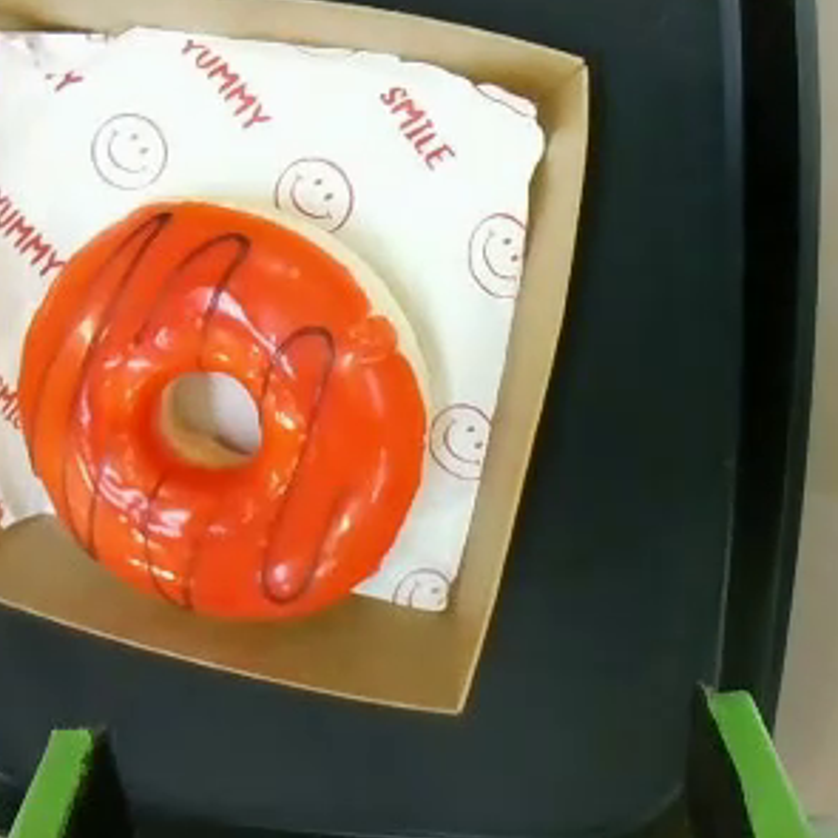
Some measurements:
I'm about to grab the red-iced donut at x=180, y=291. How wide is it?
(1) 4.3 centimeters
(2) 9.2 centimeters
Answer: 2
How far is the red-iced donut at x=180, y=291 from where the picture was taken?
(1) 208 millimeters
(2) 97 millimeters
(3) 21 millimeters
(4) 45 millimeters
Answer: 1
